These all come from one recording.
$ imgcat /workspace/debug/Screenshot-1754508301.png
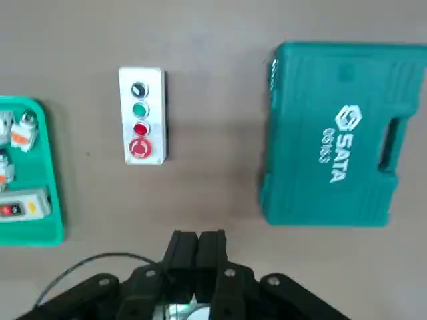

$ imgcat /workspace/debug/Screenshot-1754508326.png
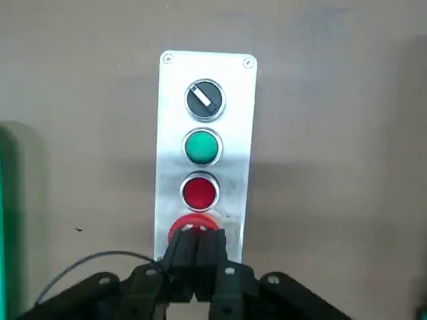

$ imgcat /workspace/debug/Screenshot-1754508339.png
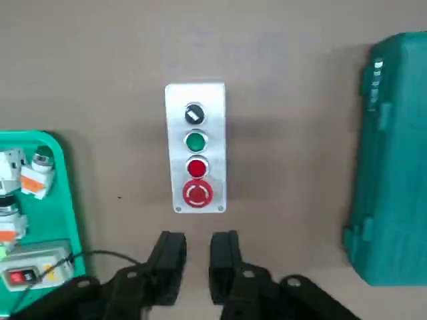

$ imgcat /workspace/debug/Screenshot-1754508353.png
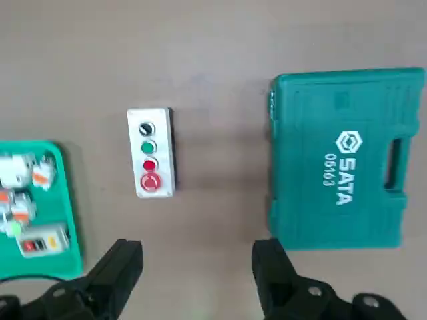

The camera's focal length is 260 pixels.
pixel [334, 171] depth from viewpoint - 47.0cm.
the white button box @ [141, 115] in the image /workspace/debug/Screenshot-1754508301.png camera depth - 44.3cm.
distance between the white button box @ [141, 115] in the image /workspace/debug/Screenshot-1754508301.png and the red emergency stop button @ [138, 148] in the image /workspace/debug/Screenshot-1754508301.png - 6.0cm.
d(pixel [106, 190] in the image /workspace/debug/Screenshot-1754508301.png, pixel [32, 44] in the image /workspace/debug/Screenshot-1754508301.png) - 31.5cm.
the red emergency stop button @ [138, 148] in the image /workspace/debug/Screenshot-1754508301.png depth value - 45.7cm.
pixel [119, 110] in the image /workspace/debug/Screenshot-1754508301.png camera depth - 51.7cm.
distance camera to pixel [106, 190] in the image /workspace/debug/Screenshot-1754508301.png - 57.3cm.
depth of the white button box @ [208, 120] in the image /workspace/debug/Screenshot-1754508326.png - 18.4cm.
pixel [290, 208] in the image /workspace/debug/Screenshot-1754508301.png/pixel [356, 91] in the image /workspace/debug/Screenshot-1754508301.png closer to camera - Pixel [356, 91] in the image /workspace/debug/Screenshot-1754508301.png.
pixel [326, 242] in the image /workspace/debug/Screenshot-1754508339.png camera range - 43.5cm.
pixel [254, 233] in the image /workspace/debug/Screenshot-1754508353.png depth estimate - 59.1cm.
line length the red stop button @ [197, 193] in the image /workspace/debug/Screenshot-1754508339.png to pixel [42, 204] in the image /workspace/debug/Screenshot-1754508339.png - 28.5cm.
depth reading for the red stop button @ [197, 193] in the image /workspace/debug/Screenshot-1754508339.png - 32.5cm.
